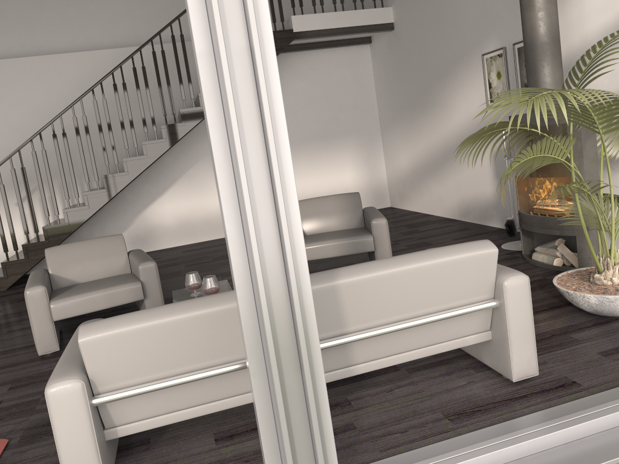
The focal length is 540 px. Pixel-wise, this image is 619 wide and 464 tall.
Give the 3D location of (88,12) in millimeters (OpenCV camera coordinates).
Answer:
(-3505, -3157, 8498)

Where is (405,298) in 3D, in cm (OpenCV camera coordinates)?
(43, 38, 236)

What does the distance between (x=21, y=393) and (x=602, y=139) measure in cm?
368

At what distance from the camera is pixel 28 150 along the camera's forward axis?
754 centimetres

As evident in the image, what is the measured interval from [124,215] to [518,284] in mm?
6636

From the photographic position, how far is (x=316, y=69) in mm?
8502

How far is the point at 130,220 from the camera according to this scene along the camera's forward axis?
797 cm

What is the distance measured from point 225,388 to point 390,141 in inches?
266

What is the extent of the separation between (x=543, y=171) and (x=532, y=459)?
2.68 meters

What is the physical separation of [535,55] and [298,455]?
3554 mm

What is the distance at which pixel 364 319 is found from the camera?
7.67 ft

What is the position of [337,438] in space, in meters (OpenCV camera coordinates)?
(0.12, 0.98, 2.30)

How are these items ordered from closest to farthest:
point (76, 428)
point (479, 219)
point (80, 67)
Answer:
1. point (76, 428)
2. point (479, 219)
3. point (80, 67)

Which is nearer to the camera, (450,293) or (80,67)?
(450,293)

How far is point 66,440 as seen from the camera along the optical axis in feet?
6.54

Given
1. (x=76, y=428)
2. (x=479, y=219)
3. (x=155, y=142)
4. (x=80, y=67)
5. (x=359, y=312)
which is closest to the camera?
(x=76, y=428)

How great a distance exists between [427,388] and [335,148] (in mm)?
6363

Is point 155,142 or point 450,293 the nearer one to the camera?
point 450,293

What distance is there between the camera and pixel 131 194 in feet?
26.1

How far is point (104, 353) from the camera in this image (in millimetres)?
2032

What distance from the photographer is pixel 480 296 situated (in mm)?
2487

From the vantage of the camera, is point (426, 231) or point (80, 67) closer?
point (426, 231)

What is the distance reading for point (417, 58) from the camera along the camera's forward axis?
7223mm
